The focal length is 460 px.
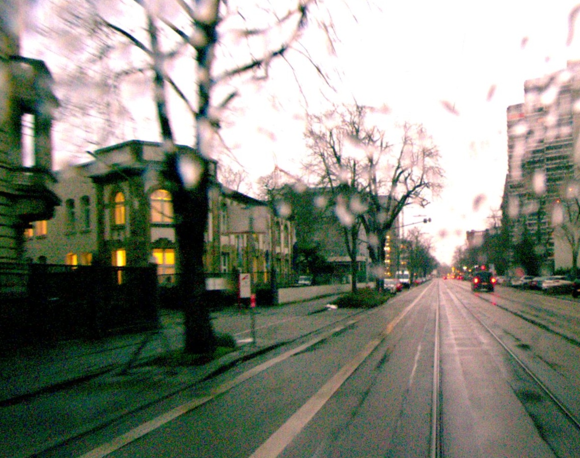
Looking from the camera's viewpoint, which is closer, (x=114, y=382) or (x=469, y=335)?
(x=114, y=382)

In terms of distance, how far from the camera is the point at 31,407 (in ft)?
26.0

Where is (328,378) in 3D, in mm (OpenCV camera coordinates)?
(692, 2554, 7847)

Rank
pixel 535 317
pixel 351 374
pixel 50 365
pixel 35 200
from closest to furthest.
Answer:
pixel 351 374 < pixel 50 365 < pixel 535 317 < pixel 35 200

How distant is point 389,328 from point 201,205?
7.65 m

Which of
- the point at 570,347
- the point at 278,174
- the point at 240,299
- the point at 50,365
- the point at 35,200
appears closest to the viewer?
the point at 570,347

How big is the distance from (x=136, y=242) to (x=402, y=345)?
73.3 ft

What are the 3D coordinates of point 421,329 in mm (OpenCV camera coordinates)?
(4055, 3111, 13687)

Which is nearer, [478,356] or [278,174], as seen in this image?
[478,356]

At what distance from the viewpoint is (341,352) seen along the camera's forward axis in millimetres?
10825

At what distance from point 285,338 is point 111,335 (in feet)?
14.8

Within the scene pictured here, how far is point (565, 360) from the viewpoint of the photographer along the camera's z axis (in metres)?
7.32

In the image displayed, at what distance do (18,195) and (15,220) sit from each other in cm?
88

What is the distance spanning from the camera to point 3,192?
1952cm

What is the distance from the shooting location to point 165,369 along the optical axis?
1000 cm

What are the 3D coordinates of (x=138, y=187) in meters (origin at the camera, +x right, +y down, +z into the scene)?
(-7.81, -2.13, 30.60)

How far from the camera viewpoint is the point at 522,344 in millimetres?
9449

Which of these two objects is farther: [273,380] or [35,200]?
[35,200]

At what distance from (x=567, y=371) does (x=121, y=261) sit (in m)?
29.5

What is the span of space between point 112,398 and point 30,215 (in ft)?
45.3

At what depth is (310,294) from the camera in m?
32.4

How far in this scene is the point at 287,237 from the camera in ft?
161

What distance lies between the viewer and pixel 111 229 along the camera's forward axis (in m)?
32.5
